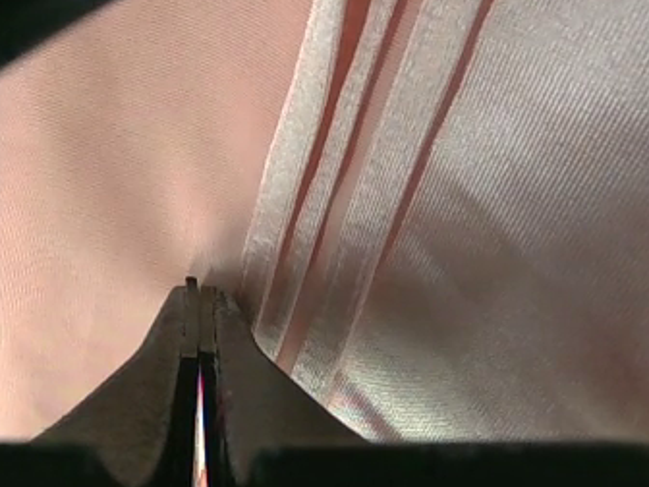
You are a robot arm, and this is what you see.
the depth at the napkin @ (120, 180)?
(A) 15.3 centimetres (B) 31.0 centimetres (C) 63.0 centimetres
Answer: A
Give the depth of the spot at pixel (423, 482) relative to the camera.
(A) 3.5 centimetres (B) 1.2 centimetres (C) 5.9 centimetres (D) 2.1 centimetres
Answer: A
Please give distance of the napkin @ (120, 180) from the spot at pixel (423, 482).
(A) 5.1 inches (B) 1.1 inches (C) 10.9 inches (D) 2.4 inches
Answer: A
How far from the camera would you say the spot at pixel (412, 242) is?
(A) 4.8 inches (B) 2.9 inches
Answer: A
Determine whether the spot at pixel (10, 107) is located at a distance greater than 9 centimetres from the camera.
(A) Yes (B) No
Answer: A
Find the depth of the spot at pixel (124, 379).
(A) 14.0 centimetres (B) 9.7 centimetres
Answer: B
